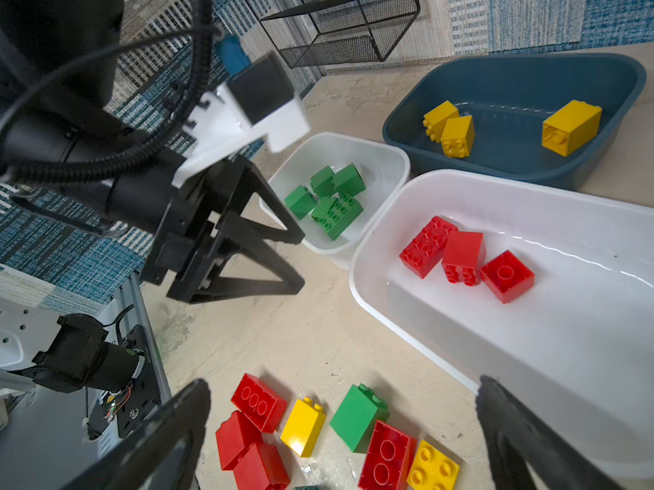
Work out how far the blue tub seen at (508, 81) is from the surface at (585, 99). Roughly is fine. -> Approximately 9 centimetres.
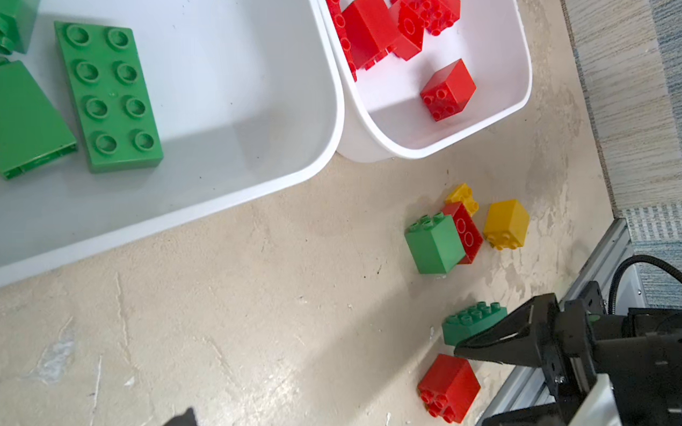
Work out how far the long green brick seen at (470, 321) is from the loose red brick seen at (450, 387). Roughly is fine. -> Approximately 6 centimetres.
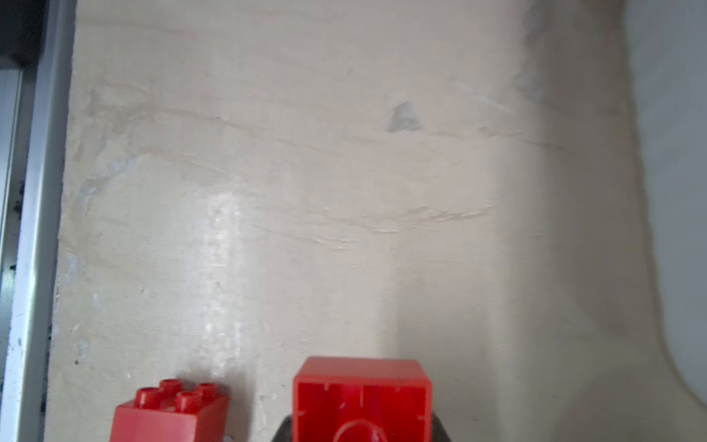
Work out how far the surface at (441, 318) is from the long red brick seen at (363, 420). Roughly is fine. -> Approximately 10 centimetres.
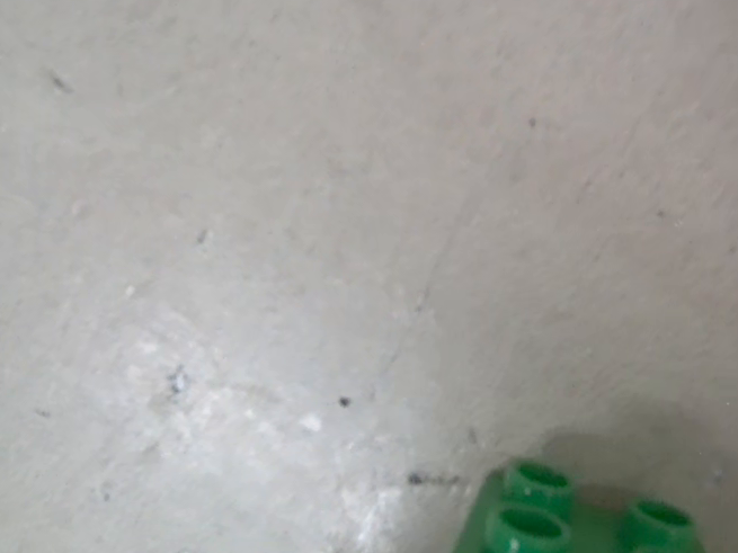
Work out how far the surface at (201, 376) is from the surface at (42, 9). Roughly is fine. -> Approximately 5 centimetres.
